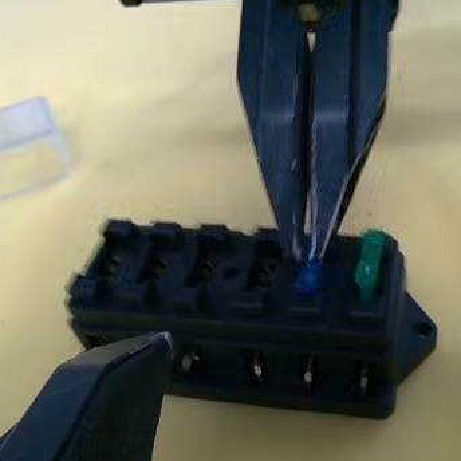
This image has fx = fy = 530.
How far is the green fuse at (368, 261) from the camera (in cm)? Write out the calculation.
Real size ≈ 1.7 cm
Opposite edges: (363, 298), (374, 230)
Size in the image = √((374 − 363)² + (298 − 230)²) = 69 px
Depth = focal length × real size ÷ size in the image = 530 × 1.7 ÷ 69 = 13.1 cm
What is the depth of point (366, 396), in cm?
13.8
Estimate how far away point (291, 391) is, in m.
0.142
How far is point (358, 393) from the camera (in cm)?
13.8
